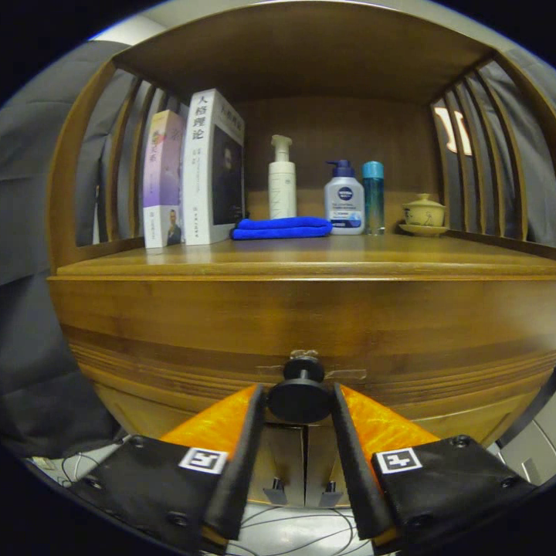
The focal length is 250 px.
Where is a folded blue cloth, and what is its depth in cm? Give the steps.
Pixel: (282, 225)
Edge pixels: (232, 230), (332, 226)
Size in pixels = √((332 − 232)² + (230 − 226)²) = 100 px
Actual size ≈ 13.6 cm
Depth = focal length × actual size / size in pixels = 250 × 13.6 / 100 = 34.0 cm
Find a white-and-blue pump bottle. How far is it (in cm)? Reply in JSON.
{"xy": [344, 198], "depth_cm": 36.0}
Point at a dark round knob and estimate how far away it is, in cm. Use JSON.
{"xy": [299, 397], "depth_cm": 12.6}
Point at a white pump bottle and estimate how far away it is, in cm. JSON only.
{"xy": [282, 178], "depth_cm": 36.6}
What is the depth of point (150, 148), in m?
0.250
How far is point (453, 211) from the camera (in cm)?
41.1
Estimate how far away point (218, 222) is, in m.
0.320
